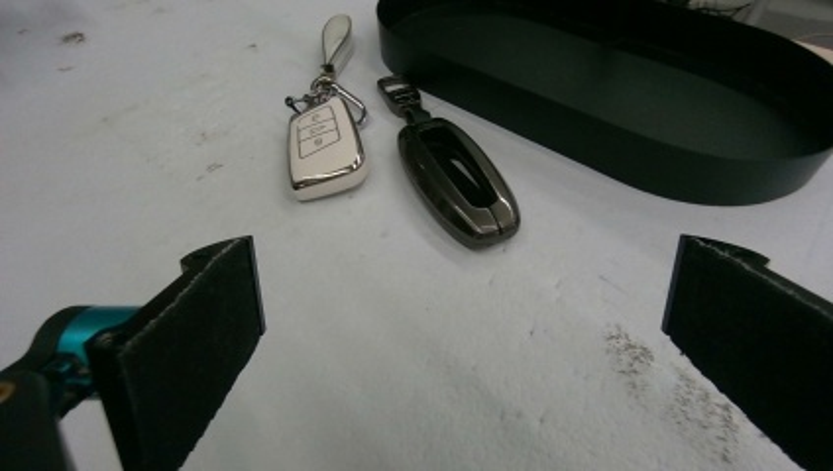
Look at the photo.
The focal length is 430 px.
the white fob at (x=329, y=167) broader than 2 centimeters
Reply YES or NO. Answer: YES
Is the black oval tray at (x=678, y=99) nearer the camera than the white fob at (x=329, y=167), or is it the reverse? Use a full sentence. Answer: Between the white fob at (x=329, y=167) and the black oval tray at (x=678, y=99), the nearer to the camera turns out to be the white fob.
